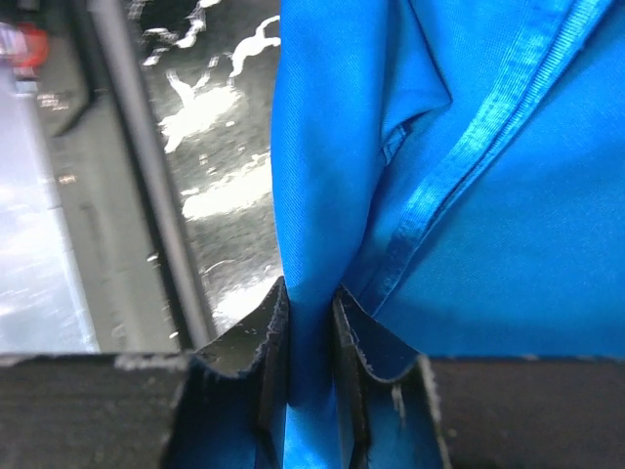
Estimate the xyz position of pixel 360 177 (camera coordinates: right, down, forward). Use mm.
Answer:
(13, -19, 116)

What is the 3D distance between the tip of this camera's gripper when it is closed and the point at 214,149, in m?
0.087

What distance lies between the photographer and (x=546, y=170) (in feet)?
0.331

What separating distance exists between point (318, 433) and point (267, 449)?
46 mm

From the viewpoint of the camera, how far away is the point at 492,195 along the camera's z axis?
0.109 metres

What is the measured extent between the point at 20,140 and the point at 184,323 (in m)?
0.248

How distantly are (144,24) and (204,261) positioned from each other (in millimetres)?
131

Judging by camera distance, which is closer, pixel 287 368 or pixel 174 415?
pixel 174 415

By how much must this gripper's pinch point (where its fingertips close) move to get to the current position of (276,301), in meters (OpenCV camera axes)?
(-0.010, 0.000, -0.032)

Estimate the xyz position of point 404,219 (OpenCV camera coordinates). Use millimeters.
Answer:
(28, -6, 121)

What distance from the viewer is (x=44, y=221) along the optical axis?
32.8 cm

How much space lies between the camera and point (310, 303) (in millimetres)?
119

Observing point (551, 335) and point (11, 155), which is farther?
point (11, 155)

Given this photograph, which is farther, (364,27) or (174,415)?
(364,27)

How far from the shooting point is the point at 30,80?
288mm

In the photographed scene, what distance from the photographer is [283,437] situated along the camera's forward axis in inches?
4.82

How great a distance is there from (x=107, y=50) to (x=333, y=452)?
9.89 inches

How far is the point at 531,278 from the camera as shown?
4.26 inches

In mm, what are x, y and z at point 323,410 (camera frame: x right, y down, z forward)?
(2, 57, 126)

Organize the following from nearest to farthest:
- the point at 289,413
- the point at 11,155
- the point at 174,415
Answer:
the point at 174,415 → the point at 289,413 → the point at 11,155

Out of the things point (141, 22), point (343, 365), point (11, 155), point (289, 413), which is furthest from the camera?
point (11, 155)

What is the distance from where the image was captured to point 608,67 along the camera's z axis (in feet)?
0.298

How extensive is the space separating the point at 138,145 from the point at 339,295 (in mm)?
172

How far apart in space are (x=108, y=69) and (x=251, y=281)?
6.51 inches

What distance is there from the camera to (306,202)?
0.114 m

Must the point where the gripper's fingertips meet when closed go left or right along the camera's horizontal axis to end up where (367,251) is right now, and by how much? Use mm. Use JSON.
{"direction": "right", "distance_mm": 19}

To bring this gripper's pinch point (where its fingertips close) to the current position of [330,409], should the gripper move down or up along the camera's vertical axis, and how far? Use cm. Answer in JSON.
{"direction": "down", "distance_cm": 3.8}
